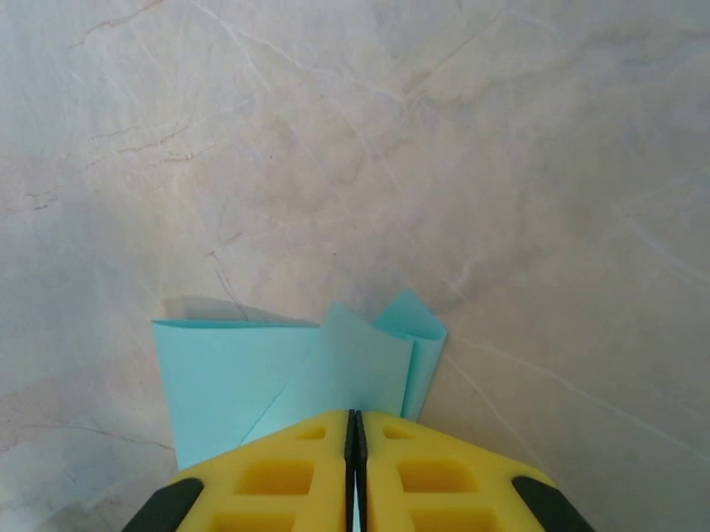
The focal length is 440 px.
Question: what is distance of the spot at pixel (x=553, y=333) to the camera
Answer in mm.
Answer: Maybe 71 millimeters.

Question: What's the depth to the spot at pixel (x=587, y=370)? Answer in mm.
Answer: Estimated at 70 millimeters.

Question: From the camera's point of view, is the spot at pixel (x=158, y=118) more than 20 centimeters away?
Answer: No.

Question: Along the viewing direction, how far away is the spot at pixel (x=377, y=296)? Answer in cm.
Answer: Looks like 9 centimeters.

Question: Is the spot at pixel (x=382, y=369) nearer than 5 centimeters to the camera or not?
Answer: No.

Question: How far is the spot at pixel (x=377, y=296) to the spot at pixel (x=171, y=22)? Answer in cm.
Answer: It comes to 8 centimeters.

